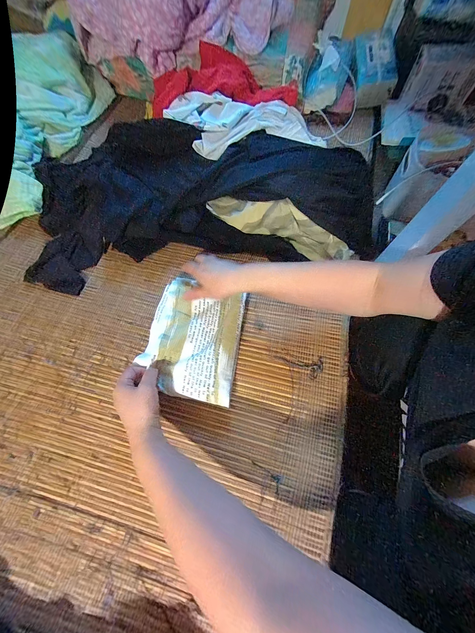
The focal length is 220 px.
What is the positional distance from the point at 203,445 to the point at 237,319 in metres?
0.21

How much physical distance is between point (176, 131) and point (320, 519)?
0.72m

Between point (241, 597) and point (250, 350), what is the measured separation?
0.911 ft

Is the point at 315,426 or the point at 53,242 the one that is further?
the point at 53,242

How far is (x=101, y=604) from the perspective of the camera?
0.28 metres

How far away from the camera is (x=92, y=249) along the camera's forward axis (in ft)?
1.60

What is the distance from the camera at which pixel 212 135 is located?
18.23 inches

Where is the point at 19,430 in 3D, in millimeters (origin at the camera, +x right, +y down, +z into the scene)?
(-354, 186, 357)

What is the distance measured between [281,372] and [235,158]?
1.508 ft

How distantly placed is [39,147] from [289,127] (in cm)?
60.8

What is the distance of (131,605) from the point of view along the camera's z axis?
0.917ft

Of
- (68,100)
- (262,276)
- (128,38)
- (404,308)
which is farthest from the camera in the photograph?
(68,100)

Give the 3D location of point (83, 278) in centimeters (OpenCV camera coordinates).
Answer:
(-32.8, -8.1, 46.7)

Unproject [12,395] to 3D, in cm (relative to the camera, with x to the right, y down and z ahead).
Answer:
(-38.2, 13.4, 37.3)

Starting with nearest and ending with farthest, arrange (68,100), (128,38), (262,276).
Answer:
1. (262,276)
2. (128,38)
3. (68,100)

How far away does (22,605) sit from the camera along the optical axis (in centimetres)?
28.3

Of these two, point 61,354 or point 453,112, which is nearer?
point 61,354

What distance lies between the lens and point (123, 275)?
47.3 cm

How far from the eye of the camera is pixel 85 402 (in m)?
0.38

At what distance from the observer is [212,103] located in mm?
479

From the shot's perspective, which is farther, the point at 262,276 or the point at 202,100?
the point at 202,100

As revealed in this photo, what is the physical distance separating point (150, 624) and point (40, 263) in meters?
0.62

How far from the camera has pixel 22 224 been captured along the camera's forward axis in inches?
19.40
